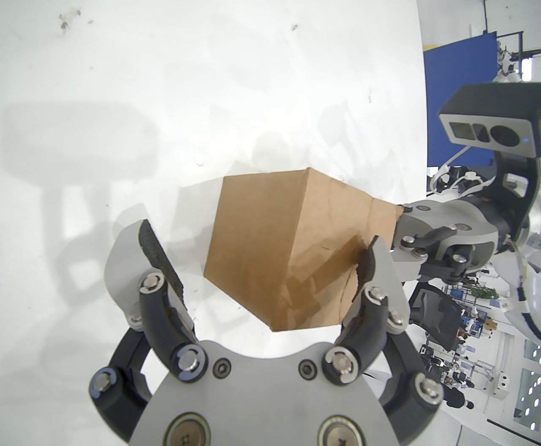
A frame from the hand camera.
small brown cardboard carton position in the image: x=291, y=248
